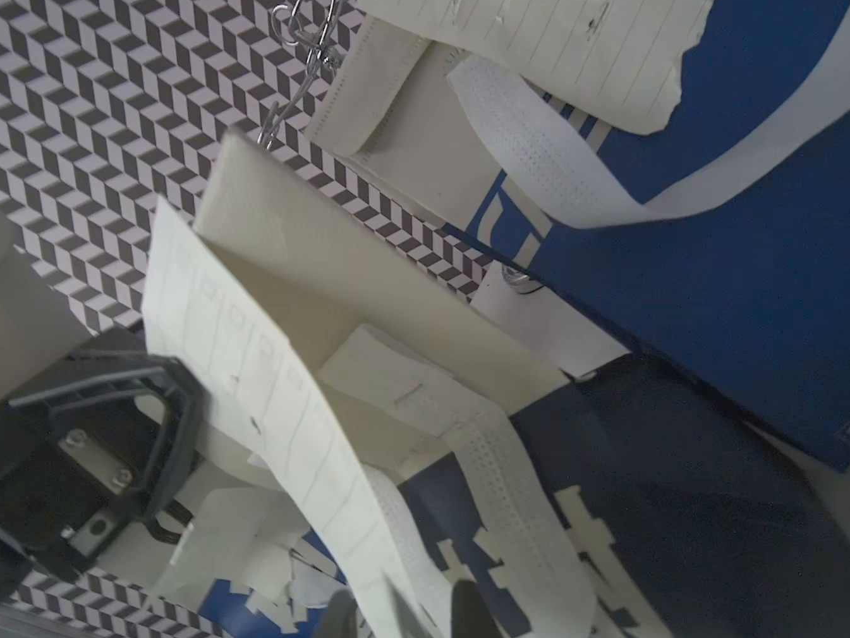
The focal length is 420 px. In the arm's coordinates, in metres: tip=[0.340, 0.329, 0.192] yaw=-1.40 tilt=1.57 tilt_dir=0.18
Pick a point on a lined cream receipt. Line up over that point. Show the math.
Lined cream receipt: pixel (266, 392)
Spot straight below the gripper: (393, 602)
Gap right in the image ~ 0.006 m, ignoring height (the point only appears left of the landing spot because of the viewpoint)
Gap up in the image ~ 0.035 m
Image right, in the arm's axes = (cos(yaw), sin(yaw)) = (cos(-1.40), sin(-1.40)) = (0.170, -0.985)
Image up, in the arm's axes = (-sin(yaw), cos(yaw)) = (0.985, 0.170)
Move = gap right * image right + gap up * image up = 0.006 * (0.170, -0.985) + 0.035 * (0.985, 0.170) = (0.035, 0.000) m
Target = tip + move = (0.340, 0.329) + (0.035, 0.000) = (0.375, 0.329) m
Distance to move = sqrt(0.035**2 + 0.000**2) = 0.035 m
Lined up before the move (within 0.02 m)? 0.035 >= 0.02, so no
